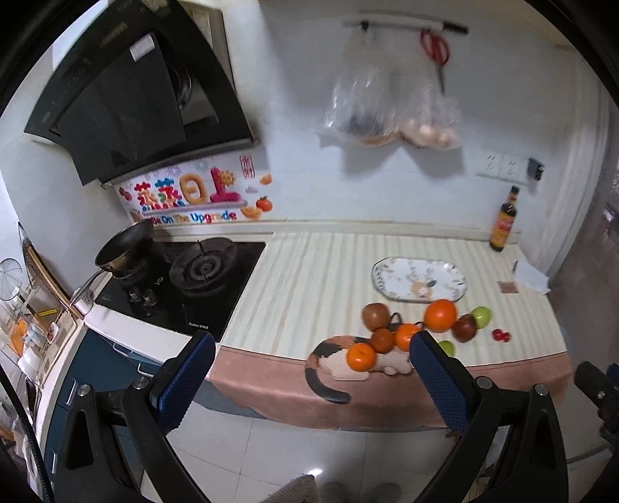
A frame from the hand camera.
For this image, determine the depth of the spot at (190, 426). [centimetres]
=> 96.5 cm
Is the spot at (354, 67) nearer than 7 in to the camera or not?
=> no
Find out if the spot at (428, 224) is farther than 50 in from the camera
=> no
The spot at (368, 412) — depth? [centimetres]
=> 41.3 cm
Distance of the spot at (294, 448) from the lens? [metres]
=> 0.889 m
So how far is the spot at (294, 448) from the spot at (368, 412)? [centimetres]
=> 78.2 cm
